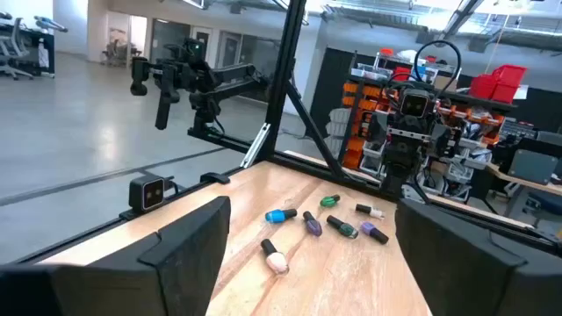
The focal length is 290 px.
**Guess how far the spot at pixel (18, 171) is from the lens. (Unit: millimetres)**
Close to 2102 millimetres.

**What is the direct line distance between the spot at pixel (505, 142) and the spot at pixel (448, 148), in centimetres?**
The distance is about 204.0 centimetres.

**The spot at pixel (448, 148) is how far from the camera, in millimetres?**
About 561 millimetres.

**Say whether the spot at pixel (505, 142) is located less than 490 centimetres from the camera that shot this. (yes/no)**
Yes.

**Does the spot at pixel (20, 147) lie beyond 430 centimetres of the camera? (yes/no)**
No.

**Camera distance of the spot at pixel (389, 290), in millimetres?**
It's 387 millimetres away.

